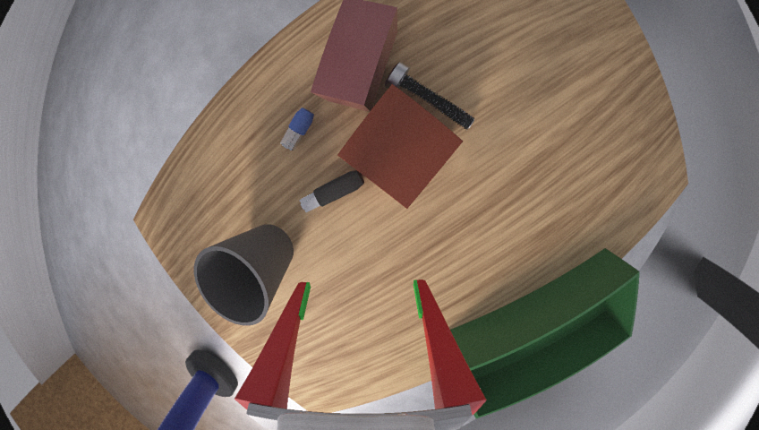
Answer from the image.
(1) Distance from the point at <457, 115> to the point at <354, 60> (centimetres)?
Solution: 8.1cm.
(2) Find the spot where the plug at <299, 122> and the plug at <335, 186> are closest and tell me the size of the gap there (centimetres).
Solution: 3.6cm.
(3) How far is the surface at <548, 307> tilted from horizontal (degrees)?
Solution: 90°.
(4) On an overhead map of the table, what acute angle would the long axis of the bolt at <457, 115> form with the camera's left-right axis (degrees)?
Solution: 32°.
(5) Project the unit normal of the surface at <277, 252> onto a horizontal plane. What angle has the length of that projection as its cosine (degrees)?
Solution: 7°.
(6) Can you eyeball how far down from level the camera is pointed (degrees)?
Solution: 73°.
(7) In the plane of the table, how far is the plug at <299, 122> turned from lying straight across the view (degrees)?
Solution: 56°.
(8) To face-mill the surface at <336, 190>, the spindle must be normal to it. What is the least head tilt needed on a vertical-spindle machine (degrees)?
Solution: 1°.
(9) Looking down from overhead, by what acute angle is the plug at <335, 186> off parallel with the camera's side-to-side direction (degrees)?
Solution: 26°.
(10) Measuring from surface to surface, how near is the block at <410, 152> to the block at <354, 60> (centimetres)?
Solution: 0.6cm.
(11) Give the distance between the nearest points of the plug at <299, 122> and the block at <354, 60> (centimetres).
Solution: 1.5cm.
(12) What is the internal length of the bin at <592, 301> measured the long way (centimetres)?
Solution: 19.4cm.
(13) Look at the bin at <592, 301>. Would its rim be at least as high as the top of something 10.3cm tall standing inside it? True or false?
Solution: False.
